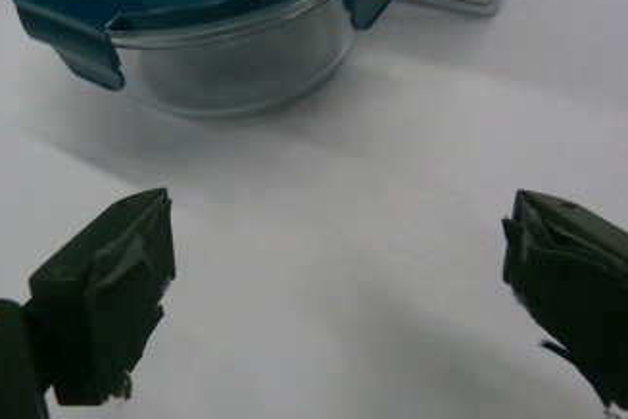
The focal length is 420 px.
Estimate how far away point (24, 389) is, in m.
0.051
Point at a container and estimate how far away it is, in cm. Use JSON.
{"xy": [219, 31], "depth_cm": 13.4}
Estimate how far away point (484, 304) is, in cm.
13.6
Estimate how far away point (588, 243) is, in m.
0.073
